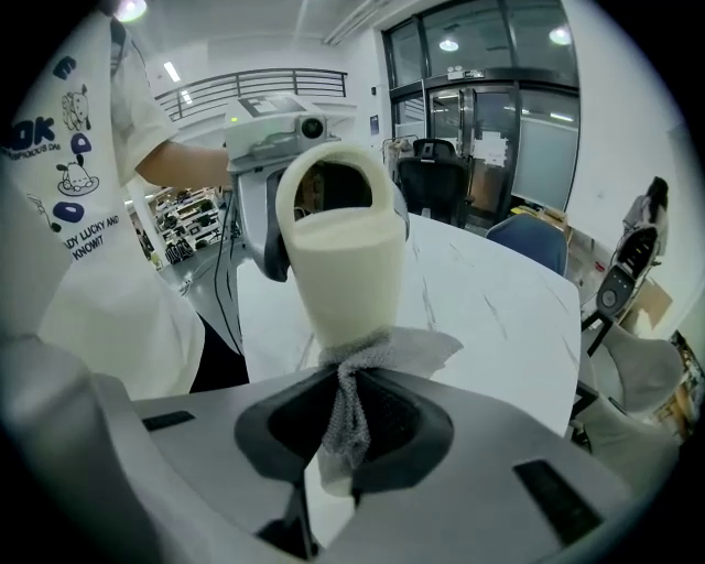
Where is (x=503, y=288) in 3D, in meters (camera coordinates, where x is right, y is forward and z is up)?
(0.326, 0.274, -0.006)

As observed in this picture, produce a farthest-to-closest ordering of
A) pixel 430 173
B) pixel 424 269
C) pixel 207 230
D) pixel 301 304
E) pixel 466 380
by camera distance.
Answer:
pixel 207 230, pixel 430 173, pixel 424 269, pixel 301 304, pixel 466 380

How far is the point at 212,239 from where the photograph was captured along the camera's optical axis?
3.219 meters

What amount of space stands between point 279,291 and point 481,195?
11.315ft

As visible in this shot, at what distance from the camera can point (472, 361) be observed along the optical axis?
181mm

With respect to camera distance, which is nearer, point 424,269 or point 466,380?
point 466,380

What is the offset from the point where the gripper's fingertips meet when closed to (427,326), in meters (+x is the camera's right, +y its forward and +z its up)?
(0.128, 0.130, -0.011)

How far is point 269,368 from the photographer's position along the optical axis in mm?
202

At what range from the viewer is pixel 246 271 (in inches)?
16.23

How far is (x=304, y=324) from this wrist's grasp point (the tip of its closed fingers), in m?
0.168

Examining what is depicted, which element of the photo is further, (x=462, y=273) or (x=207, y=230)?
(x=207, y=230)

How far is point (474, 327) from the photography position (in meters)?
0.220

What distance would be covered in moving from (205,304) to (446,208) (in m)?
2.509

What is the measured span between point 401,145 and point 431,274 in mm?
3603

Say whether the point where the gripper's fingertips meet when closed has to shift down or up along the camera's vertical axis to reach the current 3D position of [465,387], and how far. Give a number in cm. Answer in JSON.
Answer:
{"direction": "down", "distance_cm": 7.1}

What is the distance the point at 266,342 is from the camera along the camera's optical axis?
237 millimetres

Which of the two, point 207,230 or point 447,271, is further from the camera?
point 207,230

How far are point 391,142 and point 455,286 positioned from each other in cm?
397.2

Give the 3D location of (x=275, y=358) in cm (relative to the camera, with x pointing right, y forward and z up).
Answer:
(-10.4, 21.5, -10.5)

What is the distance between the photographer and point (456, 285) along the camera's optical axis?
11.70 inches

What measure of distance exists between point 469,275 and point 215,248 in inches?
156.10

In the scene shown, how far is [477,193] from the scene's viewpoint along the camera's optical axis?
2.248 m

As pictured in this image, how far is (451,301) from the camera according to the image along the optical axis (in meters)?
0.269

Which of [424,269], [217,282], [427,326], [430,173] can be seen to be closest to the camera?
[427,326]

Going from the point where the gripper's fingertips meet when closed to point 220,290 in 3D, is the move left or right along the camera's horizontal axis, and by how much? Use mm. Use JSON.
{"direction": "left", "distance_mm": 1507}

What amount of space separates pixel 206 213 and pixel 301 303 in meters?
4.349

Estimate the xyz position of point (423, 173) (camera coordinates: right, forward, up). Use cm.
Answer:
(52.6, 98.2, 78.9)
